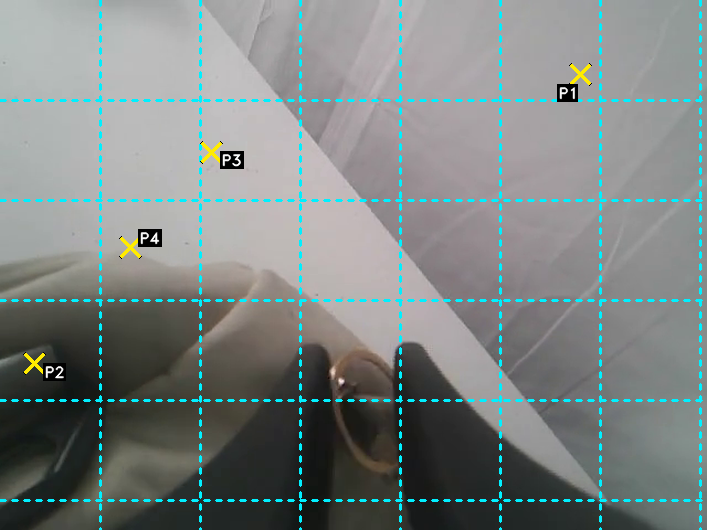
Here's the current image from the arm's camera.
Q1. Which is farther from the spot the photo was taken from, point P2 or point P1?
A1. point P1

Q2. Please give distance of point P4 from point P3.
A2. 159 mm

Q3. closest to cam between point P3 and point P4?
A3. point P4

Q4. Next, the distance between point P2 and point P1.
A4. 499 mm

